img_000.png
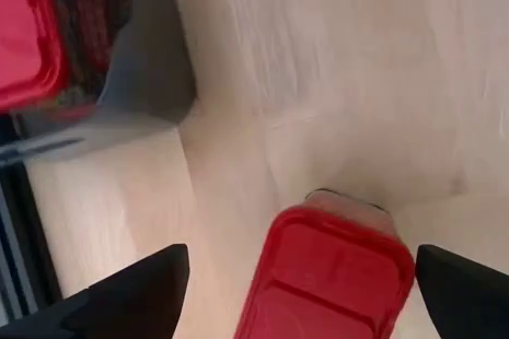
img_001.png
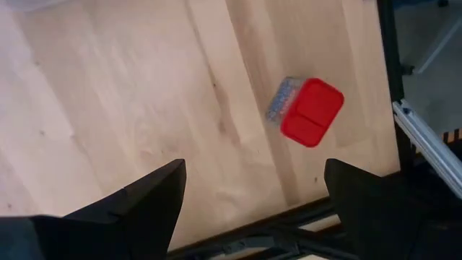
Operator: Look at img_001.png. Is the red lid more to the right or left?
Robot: Right
